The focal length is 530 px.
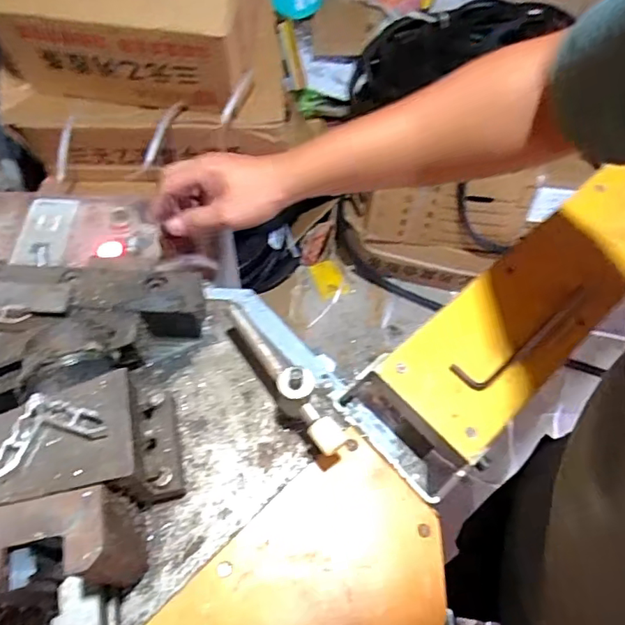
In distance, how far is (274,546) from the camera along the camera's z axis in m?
0.44

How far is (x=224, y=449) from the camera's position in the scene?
0.47m

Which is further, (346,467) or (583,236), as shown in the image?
(583,236)

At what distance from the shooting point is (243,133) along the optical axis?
4.335 ft

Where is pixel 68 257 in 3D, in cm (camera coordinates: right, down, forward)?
(-28.8, -6.5, 62.9)

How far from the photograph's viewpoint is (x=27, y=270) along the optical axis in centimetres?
49.9

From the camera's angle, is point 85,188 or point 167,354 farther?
point 85,188

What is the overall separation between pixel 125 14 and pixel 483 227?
100.5cm

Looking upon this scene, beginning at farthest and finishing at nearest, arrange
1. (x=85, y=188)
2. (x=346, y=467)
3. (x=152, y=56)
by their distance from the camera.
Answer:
1. (x=85, y=188)
2. (x=152, y=56)
3. (x=346, y=467)

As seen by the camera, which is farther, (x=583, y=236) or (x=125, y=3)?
(x=125, y=3)

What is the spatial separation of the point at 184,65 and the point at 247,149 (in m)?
0.26

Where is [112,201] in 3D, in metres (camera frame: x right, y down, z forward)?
(-0.252, -0.140, 0.674)

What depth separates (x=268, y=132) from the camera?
4.213 feet

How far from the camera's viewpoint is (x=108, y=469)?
36.8 centimetres

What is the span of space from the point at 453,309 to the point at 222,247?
0.919 feet

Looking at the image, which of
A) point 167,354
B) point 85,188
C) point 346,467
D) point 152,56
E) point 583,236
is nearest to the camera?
point 346,467

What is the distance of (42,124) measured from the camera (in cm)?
132.0

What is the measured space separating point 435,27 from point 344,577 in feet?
5.14

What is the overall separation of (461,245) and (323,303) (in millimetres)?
453

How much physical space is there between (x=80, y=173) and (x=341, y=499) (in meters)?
1.27

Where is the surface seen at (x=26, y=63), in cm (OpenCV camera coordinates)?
(-66.0, -57.5, 123.3)

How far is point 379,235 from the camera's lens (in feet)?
4.97

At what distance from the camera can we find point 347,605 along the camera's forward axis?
419mm
